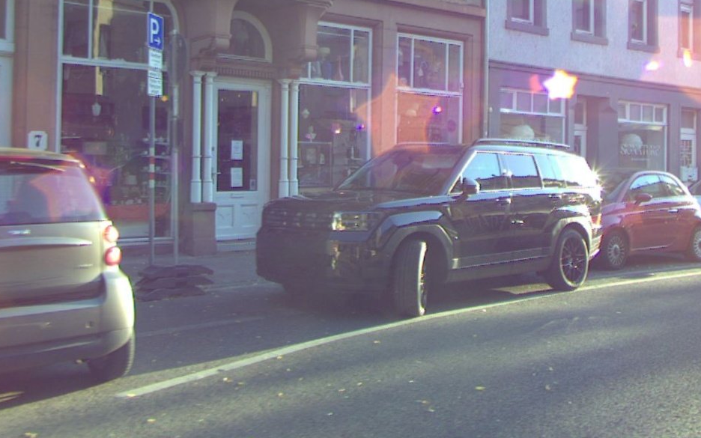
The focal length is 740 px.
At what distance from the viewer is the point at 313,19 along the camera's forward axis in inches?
512

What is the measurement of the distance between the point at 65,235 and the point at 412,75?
1219 cm

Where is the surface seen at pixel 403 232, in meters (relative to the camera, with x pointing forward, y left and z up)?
(7.69, -0.52, -0.12)

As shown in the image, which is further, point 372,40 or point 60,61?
point 372,40

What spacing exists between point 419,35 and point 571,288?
7.24 m

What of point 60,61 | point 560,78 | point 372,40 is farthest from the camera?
point 560,78

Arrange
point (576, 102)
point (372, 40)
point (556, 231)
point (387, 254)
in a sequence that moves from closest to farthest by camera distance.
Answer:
1. point (387, 254)
2. point (556, 231)
3. point (372, 40)
4. point (576, 102)

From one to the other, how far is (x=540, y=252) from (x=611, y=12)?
11.8m

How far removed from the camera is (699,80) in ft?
70.4

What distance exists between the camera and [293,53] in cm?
1177

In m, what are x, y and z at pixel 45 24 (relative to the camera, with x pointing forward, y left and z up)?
(9.89, 4.33, 2.64)

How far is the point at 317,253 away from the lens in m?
7.32

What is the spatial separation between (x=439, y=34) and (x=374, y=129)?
2.66 m

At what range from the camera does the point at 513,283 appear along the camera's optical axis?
9395 mm

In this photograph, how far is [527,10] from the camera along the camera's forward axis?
16959mm

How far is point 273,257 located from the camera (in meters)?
7.45

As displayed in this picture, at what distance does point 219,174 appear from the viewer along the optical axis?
14342 millimetres

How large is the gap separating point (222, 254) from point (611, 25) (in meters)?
12.4

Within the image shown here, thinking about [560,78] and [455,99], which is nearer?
[455,99]

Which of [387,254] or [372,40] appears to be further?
[372,40]

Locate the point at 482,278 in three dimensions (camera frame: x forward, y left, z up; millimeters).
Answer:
(9735, -1656, -716)

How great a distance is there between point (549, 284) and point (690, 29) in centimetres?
1518

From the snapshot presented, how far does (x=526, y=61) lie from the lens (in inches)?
652
